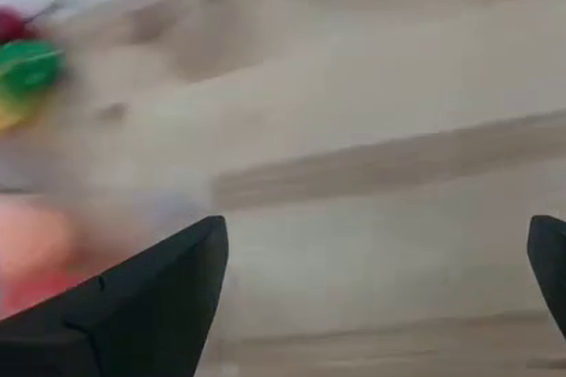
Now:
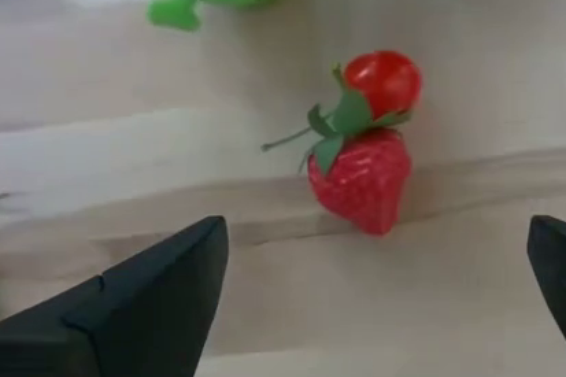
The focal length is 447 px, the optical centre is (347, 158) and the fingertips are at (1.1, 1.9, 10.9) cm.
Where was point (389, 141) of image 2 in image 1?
out of view
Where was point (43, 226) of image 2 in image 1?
[99, 11]
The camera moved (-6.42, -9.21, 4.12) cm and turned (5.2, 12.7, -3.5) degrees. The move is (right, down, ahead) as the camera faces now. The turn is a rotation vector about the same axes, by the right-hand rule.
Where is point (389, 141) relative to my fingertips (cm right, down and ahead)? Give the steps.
In image 1: out of view, so can't triangulate
Depth ≈ 13.1 cm
Right of the camera = (x − centre x) × depth ÷ focal length = (389 − 347) × 13.1 ÷ 447 = 1.2 cm
Down from the camera = (y − centre y) × depth ÷ focal length = (141 − 158) × 13.1 ÷ 447 = -0.5 cm
Offset = (right, down, depth) − fingertips = (1.2, -0.5, 13.1) − (1.1, 1.9, 10.9) = (0.1, -2.4, 2.2) cm
Between the fingers? no
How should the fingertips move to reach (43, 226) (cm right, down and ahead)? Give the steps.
In image 1: (99, 11)
Lens distortion: small
Corrected for the turn = (99, 11) rotated by (-5.2, -12.7, 3.5) degrees = (-31, 15)
Disparity in y = 15 − 226 = -211 px
Pixels from centre = 15 − 158 = -143 px
Depth = (focal length × move down − pixels from centre × move ahead) ÷ disparity = (447 × (-9.21) − (-143) × 4.12) ÷ (-211) = (-4116.87 − (-589.16)) ÷ (-211) = -3527.71 ÷ (-211) = 16.7 cm
Right of the camera ≈ -11.5 cm
Down from the camera ≈ 2.6 cm
Offset = (right, down, depth) − fingertips = (-11.5, 2.6, 16.7) − (1.1, 1.9, 10.9) = (-12.6, 0.7, 5.8) cm
Between the fingers? no
